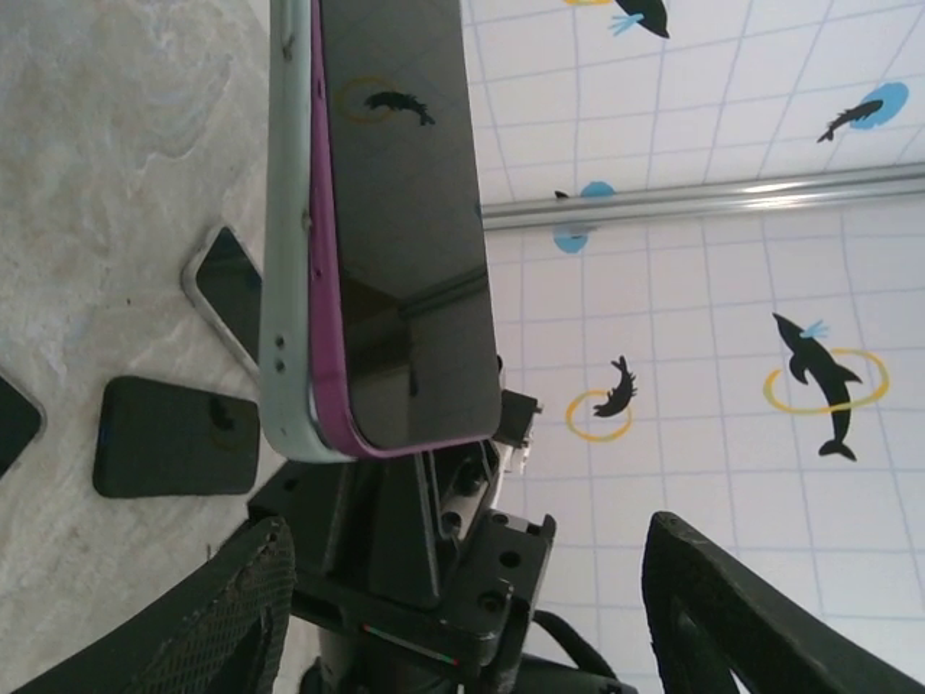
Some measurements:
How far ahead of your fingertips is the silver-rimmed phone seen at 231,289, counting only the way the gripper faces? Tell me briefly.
Approx. 34.2 centimetres.
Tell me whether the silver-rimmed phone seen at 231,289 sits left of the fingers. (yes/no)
Yes
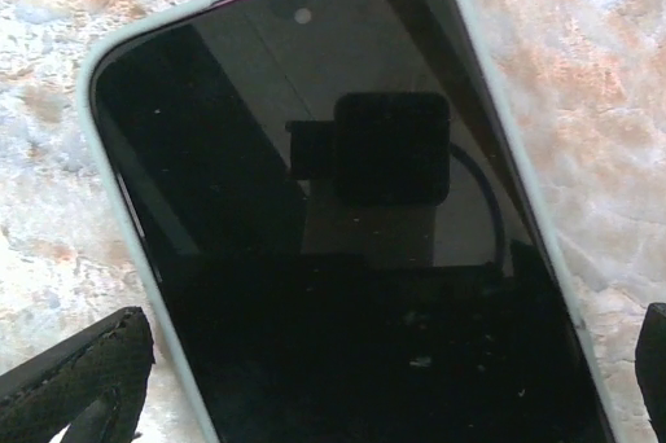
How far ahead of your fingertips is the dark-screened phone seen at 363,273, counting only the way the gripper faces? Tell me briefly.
Approx. 0.9 centimetres.
